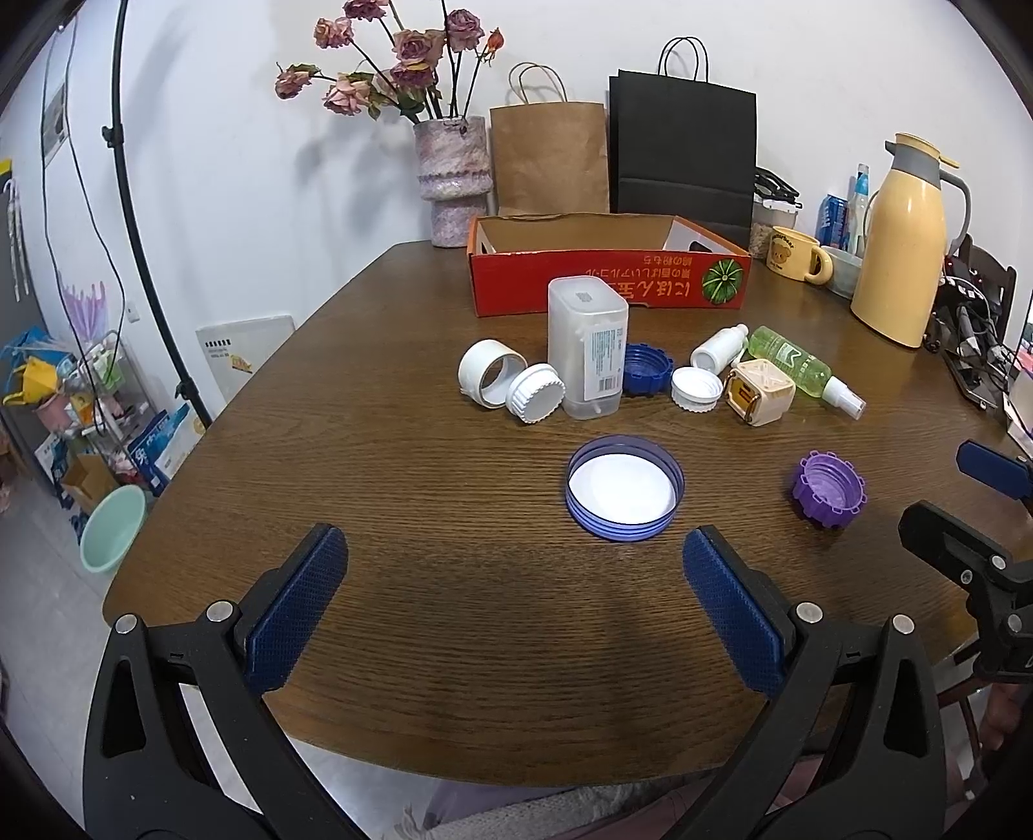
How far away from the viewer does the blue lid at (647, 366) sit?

29.7 cm

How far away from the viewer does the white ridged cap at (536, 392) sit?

24.7 cm

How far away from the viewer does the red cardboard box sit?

37.5 cm

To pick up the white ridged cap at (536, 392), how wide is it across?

3.8 cm

